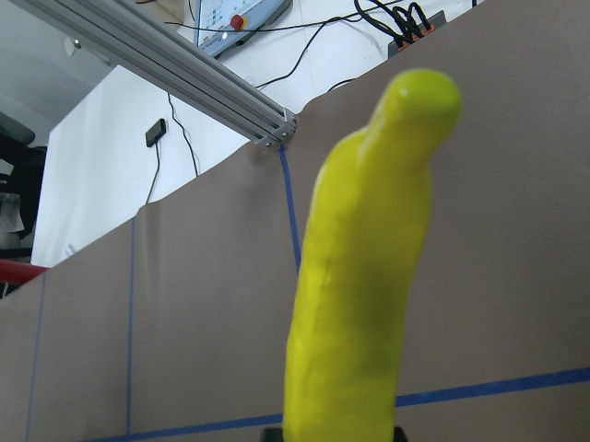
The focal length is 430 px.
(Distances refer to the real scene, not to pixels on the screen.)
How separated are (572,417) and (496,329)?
0.282 ft

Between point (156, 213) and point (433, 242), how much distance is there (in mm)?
546

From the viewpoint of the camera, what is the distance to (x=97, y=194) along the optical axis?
4.074 feet

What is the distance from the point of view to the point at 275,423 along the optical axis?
20.44 inches

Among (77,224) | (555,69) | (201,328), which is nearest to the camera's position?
(555,69)

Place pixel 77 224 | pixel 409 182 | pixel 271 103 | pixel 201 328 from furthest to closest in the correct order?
pixel 77 224, pixel 201 328, pixel 271 103, pixel 409 182

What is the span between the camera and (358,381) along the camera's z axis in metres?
0.14

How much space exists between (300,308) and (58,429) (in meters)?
0.93

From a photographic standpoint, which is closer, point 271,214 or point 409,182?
point 409,182

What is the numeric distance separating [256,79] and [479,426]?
74.7 cm

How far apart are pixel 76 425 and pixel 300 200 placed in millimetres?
635

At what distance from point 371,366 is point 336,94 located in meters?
0.50

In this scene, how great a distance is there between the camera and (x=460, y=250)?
0.43 meters

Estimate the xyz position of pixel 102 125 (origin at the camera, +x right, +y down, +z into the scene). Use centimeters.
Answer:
(-60.8, -29.7, 134.2)

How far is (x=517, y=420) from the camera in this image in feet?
1.19

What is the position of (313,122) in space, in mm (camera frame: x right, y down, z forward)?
(26, -138, 604)

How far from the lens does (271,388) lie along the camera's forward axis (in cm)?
53.5

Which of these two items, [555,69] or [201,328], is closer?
[555,69]

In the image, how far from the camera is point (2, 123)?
97.31 inches

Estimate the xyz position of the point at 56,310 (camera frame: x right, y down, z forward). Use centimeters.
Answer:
(-55.3, 21.2, 98.4)

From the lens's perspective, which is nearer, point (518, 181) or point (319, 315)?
point (319, 315)

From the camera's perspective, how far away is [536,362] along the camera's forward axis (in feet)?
1.19

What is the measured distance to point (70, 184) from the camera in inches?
54.52
